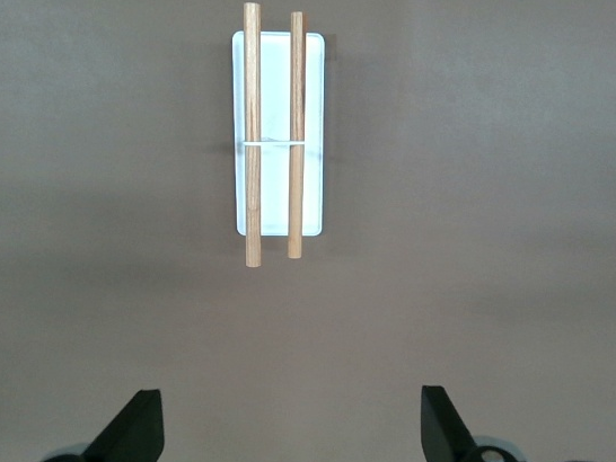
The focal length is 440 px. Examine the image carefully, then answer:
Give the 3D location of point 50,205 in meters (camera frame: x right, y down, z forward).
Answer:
(-0.313, -0.031, 0.538)

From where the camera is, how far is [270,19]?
49.6cm

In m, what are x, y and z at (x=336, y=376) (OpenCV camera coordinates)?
(0.040, 0.201, 0.600)

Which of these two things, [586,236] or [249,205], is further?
[586,236]

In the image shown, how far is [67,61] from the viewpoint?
502 millimetres

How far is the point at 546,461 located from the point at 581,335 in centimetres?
20.8

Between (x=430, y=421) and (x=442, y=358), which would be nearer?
(x=430, y=421)

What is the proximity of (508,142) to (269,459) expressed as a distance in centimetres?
54.2

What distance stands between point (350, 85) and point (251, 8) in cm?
17.6

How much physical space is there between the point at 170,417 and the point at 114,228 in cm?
27.3

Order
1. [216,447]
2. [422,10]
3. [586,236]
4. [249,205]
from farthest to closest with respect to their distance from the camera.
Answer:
[216,447] → [586,236] → [422,10] → [249,205]

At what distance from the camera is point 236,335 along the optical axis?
58.3 cm

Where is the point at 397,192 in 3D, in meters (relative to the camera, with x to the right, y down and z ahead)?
(0.112, -0.049, 0.543)

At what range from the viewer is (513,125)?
1.732 feet

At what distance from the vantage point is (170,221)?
1.792ft

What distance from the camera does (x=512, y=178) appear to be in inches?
21.37

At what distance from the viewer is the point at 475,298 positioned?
1.897 feet

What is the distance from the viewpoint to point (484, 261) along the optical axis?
0.567 metres

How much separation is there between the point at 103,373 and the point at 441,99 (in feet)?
1.844

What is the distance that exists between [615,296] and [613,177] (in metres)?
0.167

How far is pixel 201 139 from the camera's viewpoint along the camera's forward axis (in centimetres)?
52.4

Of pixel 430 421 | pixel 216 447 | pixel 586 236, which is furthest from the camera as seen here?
pixel 216 447

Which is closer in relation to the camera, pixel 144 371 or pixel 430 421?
pixel 430 421
